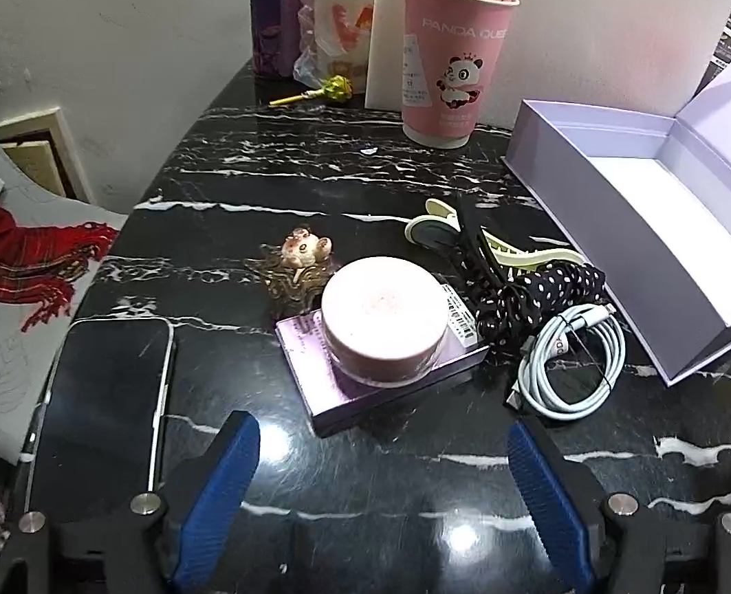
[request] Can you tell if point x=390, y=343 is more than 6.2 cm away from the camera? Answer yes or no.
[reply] yes
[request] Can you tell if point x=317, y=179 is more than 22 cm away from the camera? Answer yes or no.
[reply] yes
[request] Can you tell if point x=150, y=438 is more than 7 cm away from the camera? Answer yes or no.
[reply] yes
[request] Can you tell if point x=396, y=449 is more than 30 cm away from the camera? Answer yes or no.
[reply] no
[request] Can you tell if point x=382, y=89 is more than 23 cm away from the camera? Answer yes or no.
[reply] yes
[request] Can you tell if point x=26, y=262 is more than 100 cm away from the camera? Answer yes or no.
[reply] no
